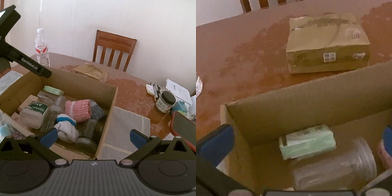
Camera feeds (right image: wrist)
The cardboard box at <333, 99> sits 26.2cm from the camera.
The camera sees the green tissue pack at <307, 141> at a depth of 25.7cm.
